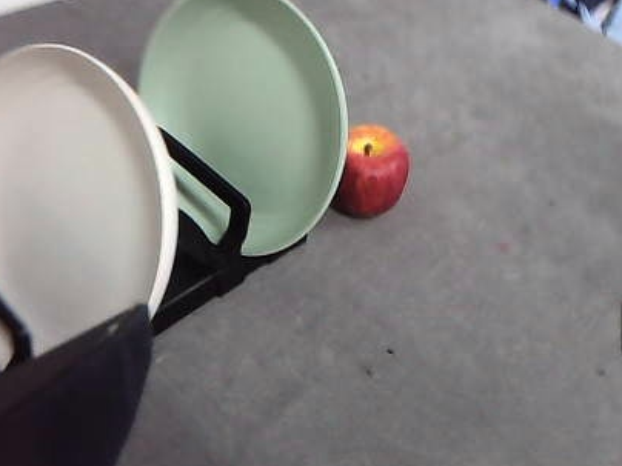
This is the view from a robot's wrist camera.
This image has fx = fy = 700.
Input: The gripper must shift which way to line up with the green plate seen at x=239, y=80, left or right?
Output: With the gripper as reference, the green plate sits to the left.
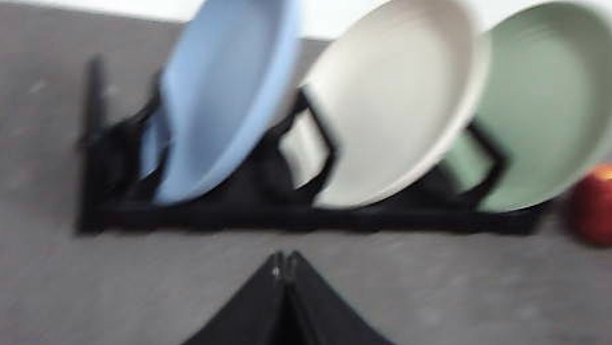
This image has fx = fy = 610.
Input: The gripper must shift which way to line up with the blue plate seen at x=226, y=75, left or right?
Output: With the gripper as reference, the blue plate sits to the left.
